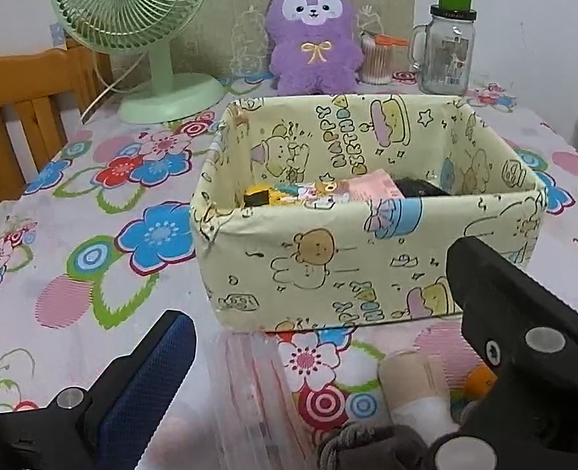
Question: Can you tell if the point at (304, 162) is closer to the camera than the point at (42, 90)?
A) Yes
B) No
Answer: A

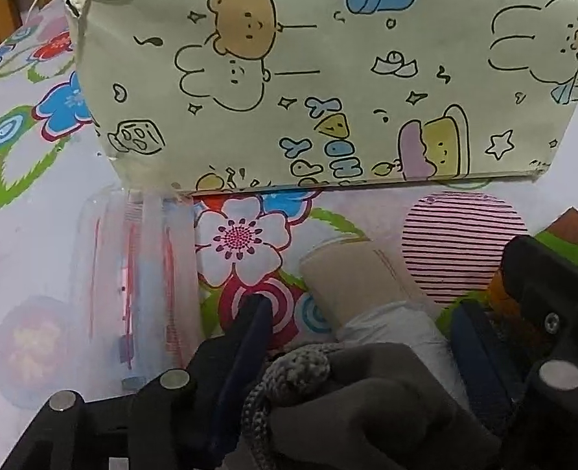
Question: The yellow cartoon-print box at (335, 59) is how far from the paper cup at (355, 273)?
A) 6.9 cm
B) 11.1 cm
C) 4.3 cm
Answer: A

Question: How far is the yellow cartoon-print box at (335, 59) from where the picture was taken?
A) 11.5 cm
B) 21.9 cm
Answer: A

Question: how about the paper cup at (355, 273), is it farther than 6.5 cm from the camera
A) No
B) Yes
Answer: B

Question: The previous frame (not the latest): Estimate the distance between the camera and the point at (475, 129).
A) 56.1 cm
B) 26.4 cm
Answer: B

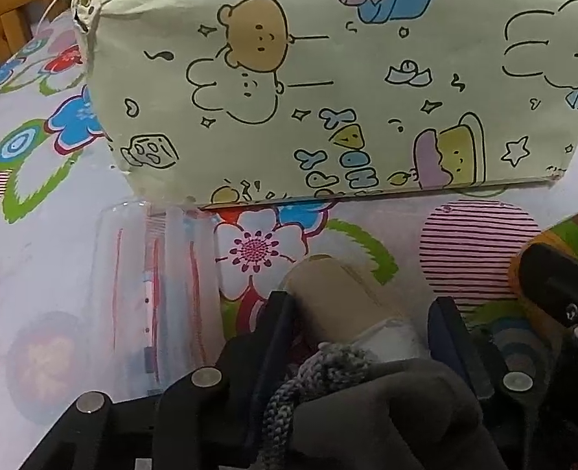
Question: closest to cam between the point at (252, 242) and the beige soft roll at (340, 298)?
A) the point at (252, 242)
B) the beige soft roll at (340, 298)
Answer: B

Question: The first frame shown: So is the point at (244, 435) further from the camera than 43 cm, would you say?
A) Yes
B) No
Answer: B

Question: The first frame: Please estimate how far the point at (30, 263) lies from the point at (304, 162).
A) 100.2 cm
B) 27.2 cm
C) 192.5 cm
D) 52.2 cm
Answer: B

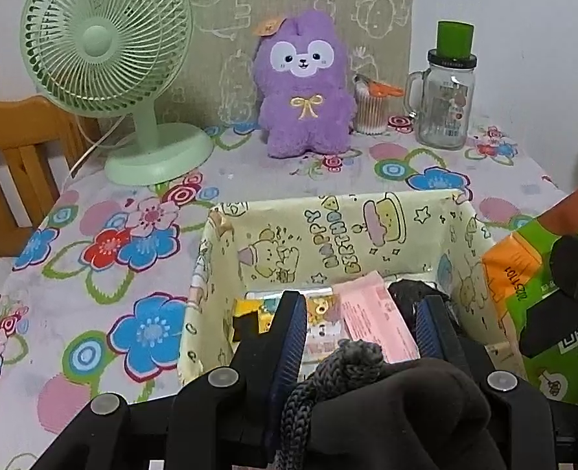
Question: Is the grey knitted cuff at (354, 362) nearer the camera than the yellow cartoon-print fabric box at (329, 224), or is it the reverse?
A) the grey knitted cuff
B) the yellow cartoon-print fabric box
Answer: A

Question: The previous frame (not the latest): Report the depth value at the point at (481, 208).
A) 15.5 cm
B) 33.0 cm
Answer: A

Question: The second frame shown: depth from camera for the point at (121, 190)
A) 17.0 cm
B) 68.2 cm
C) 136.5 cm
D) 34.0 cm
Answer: A

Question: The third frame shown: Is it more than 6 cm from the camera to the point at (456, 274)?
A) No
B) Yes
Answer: B

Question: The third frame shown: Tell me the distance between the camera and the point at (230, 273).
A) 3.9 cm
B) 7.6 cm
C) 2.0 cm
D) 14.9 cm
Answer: D

